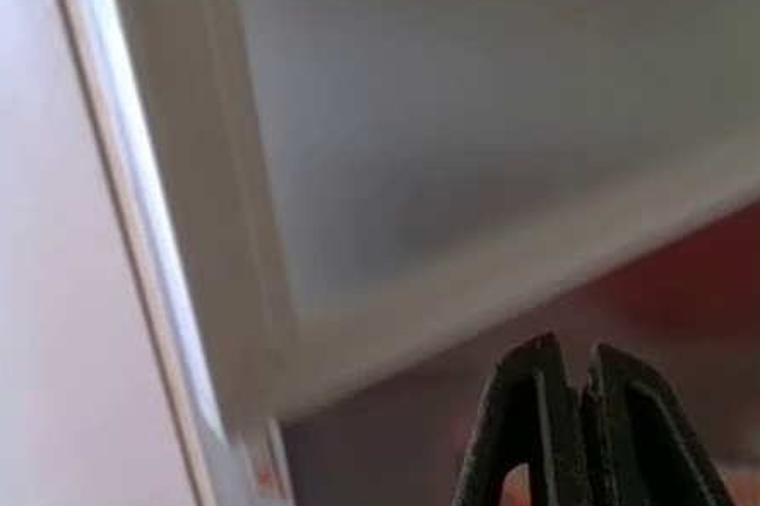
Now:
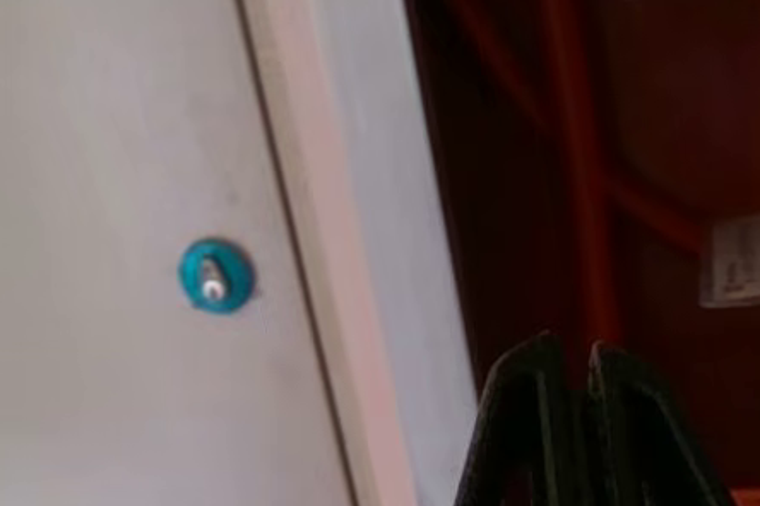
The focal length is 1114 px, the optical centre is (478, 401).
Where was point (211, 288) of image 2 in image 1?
out of view
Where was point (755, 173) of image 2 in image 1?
out of view
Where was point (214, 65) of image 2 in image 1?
out of view
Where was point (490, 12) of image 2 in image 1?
out of view
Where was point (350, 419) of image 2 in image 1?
out of view
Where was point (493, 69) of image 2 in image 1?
out of view
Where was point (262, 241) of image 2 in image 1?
out of view
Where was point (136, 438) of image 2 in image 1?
out of view
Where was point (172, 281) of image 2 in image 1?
out of view
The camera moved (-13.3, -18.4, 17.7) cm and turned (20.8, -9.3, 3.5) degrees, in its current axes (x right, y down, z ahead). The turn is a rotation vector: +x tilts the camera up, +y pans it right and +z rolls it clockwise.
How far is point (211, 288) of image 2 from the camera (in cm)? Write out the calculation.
In image 1: out of view, so can't triangulate
Depth by eye ≈ 72.8 cm
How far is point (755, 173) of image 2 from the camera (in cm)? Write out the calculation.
In image 1: out of view, so can't triangulate
Depth by eye ≈ 60.0 cm
